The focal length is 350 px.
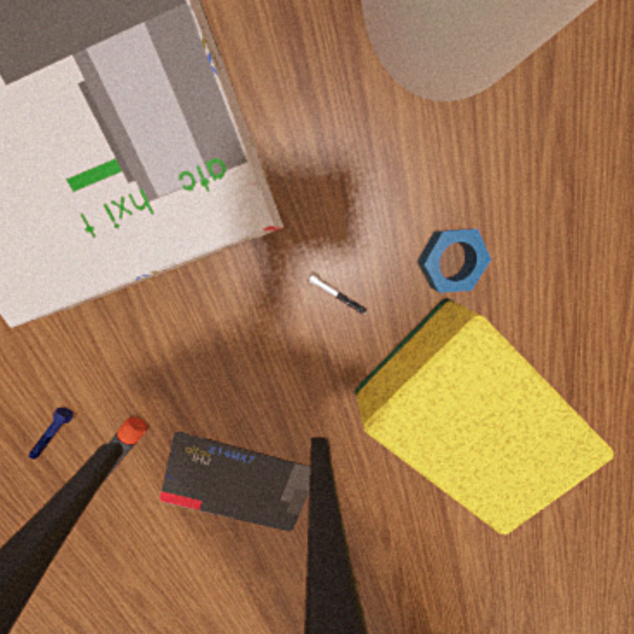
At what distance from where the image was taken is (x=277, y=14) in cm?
15.3

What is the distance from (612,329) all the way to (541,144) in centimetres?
10.0

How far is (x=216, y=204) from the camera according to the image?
12.9 cm

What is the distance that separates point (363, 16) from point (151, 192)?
103 mm

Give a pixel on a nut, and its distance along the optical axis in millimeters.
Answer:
(469, 266), 164 millimeters

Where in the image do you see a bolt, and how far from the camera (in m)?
[336, 292], 0.169 m

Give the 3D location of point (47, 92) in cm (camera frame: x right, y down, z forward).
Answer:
(-8.0, -6.4, 12.3)

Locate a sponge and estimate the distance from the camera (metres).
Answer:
(477, 418), 0.144 metres

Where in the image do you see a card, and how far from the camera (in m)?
[234, 482], 0.198 m

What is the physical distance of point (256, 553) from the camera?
0.212 meters

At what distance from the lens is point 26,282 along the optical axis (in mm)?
135

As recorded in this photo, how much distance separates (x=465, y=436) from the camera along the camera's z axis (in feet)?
0.479

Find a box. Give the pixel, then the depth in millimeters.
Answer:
[59,106], 124 millimeters

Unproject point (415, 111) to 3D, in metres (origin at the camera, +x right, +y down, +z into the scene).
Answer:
(0.041, -0.080, 0.158)

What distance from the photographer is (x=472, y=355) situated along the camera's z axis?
0.138 meters

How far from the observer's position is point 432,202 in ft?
0.543

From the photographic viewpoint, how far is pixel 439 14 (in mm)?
109
